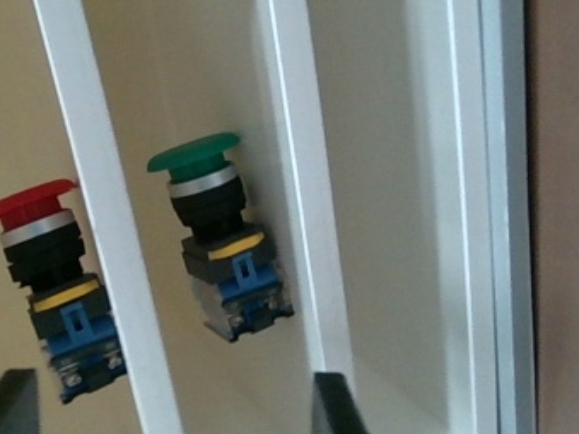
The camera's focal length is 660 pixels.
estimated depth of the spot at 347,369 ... 9 in
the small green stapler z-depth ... not visible
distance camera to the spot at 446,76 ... 10 in
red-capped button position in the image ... 46,267
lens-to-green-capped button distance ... 10 in
